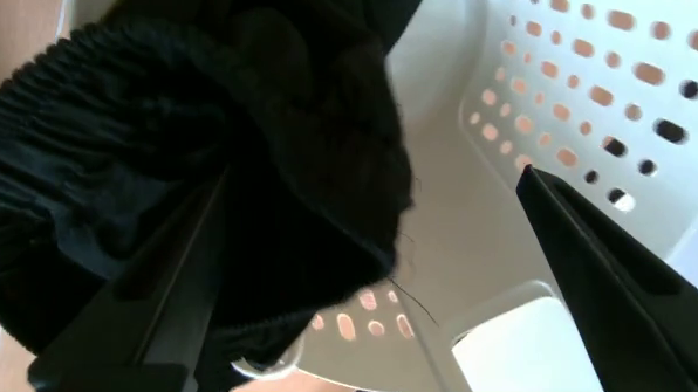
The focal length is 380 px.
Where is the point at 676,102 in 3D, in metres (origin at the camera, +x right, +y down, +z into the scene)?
(0.247, -0.071, 0.283)

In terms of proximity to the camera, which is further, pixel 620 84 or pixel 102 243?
pixel 620 84

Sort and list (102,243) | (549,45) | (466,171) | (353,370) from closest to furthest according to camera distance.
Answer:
(102,243) < (353,370) < (549,45) < (466,171)

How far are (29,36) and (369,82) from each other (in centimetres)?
44.4

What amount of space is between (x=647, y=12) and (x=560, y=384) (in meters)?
0.310

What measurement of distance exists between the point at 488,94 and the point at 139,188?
0.417 metres

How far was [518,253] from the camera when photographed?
38.4 centimetres

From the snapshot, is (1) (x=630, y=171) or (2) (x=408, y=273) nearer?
(1) (x=630, y=171)

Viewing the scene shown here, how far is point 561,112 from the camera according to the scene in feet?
1.258

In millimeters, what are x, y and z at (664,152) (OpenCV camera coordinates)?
(252, -35, 300)

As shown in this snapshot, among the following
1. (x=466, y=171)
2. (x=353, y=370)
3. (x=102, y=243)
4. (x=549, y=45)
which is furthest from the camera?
(x=466, y=171)

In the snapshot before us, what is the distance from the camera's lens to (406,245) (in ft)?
1.382

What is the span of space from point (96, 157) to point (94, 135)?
1.0 cm

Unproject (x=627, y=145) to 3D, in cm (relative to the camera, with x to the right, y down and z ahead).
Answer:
(24.2, -4.4, 32.6)

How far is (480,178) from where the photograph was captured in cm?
44.6

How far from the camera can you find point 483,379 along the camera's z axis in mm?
342

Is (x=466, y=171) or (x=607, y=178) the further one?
(x=466, y=171)

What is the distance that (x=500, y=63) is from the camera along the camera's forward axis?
45.0cm

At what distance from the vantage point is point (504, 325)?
0.363m

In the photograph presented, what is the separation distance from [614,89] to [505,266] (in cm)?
18.8

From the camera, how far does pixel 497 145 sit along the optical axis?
0.448 metres

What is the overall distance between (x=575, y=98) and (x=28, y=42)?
557 mm

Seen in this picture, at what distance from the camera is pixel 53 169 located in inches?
6.08
